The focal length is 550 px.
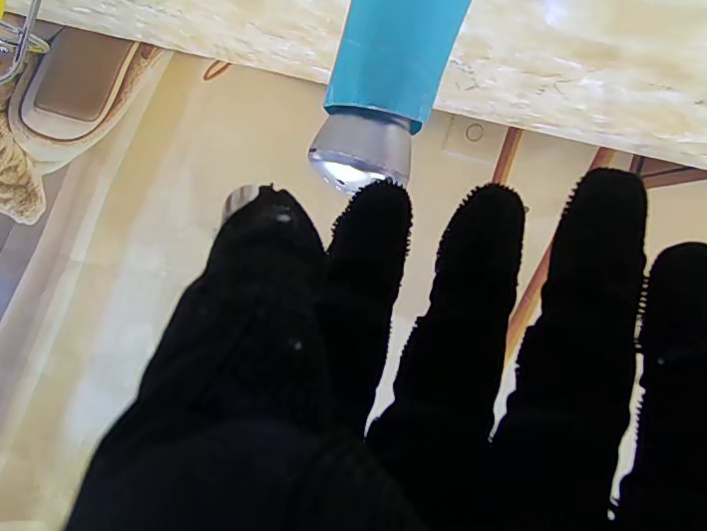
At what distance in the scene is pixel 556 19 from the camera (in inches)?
8.41

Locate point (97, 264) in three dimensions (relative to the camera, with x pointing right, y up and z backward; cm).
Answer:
(-23.2, 0.2, -50.6)

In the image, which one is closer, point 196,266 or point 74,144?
point 196,266

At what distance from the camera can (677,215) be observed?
0.37 metres

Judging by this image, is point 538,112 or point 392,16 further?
point 538,112

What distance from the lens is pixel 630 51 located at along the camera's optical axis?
219 millimetres

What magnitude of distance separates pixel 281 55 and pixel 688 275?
0.35 meters

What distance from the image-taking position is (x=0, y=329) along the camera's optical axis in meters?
0.52

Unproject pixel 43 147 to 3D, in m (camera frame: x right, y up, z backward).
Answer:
(-0.302, 0.116, -0.539)

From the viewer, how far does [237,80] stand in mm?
494

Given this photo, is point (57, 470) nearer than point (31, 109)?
Yes

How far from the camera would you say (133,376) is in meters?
0.48

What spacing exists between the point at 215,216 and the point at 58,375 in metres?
0.20

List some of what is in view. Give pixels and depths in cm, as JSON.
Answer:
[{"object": "blue shaker", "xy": [396, 34], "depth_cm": 17.8}]

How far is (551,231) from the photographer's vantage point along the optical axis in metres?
0.41

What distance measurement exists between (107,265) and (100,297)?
29 millimetres

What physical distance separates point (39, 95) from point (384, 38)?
0.51 metres

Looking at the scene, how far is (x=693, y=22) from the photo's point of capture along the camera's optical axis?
0.603 feet
